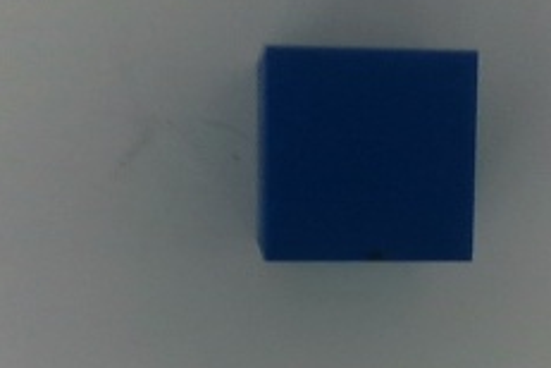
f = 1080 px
[INFO] the deep-blue cube seen at 370,108 width (real): 1.9 inches
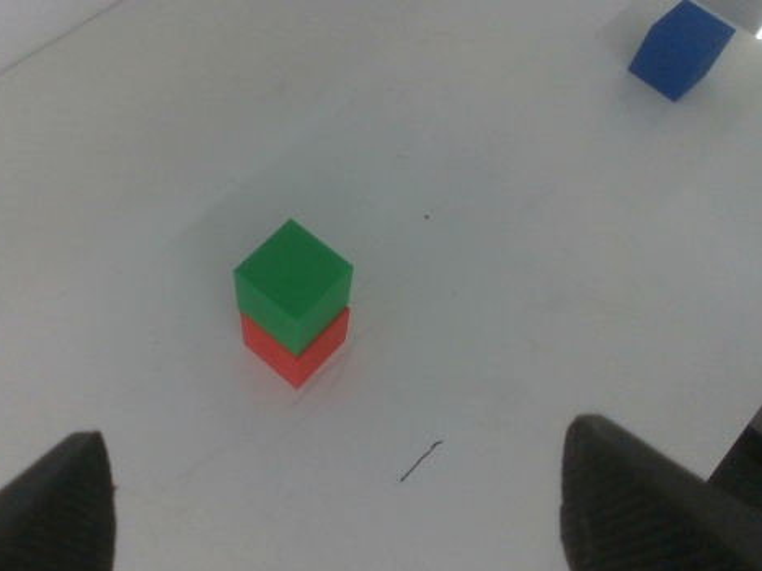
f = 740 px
[INFO] the green cube seen at 294,274 width (real): 2.5 inches
